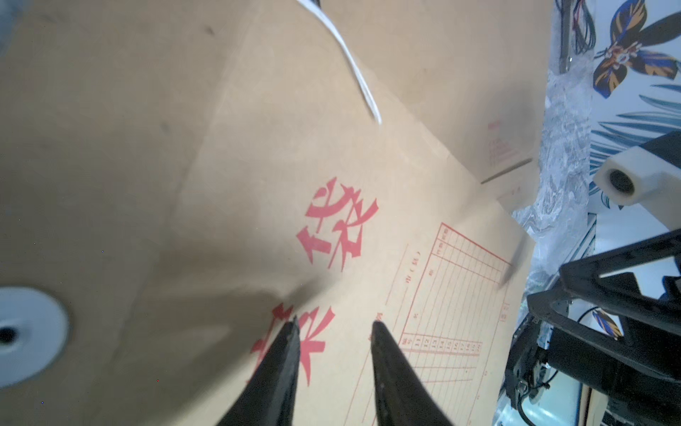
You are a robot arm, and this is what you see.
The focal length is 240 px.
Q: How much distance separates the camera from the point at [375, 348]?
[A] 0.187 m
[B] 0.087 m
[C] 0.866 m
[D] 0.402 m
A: B
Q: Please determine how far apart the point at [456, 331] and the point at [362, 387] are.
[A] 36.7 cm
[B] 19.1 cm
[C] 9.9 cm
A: C
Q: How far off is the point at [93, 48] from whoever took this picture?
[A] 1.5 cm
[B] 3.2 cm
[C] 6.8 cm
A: C
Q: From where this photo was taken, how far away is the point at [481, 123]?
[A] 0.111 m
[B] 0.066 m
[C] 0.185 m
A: C
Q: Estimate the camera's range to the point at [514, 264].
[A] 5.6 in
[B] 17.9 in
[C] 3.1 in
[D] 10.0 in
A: D
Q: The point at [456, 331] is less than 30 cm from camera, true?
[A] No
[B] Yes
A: B
